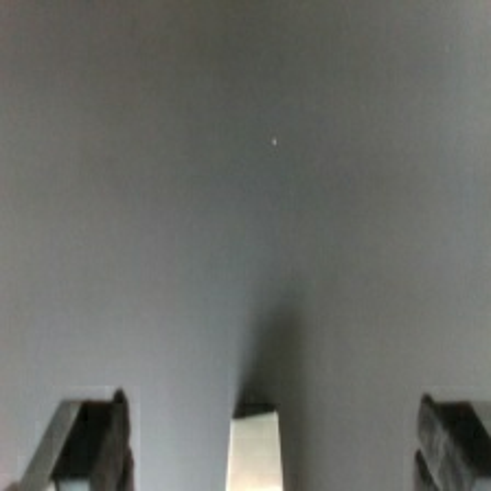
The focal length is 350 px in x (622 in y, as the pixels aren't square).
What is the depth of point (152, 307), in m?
0.150
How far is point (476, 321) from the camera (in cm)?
14.6
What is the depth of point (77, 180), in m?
0.144
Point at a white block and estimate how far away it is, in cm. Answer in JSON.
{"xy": [259, 450], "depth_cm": 14.3}
